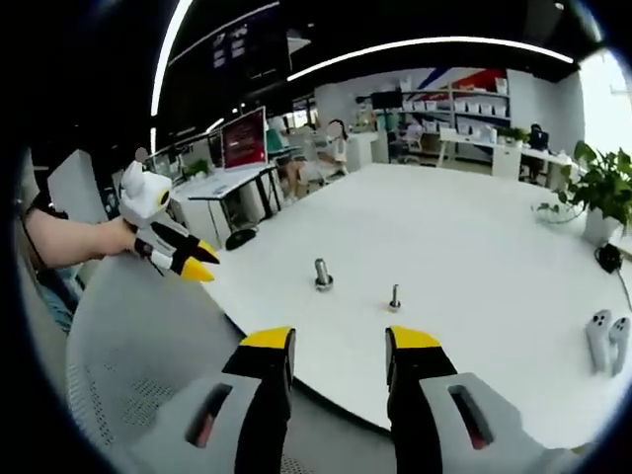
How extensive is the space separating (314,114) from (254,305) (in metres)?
6.141

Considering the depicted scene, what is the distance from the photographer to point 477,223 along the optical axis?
0.512m

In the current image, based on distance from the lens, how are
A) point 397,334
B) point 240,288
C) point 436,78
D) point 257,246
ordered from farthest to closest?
point 436,78, point 257,246, point 240,288, point 397,334

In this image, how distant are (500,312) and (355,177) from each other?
954 millimetres

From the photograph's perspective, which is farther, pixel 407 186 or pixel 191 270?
pixel 407 186

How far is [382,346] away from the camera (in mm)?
280

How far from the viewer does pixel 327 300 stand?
383mm

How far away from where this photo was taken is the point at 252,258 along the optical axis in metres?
0.555

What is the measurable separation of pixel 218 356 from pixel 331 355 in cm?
20.9

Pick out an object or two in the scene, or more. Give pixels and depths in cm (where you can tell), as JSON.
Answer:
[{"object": "thick stud", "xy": [323, 273], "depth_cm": 39.1}, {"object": "mesh chair", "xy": [128, 346]}, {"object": "thin stud", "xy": [394, 295], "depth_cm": 33.5}]

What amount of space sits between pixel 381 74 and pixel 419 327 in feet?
21.060

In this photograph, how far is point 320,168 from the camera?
2.698 metres

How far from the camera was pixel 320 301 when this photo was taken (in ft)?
1.260

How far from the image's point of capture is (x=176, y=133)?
3953 mm

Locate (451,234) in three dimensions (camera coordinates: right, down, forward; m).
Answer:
(0.317, -0.007, 0.492)

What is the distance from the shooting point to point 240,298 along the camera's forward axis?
1.375 ft

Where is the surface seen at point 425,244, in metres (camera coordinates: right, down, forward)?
(0.228, 0.018, 0.480)

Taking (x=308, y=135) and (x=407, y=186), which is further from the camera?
(x=308, y=135)
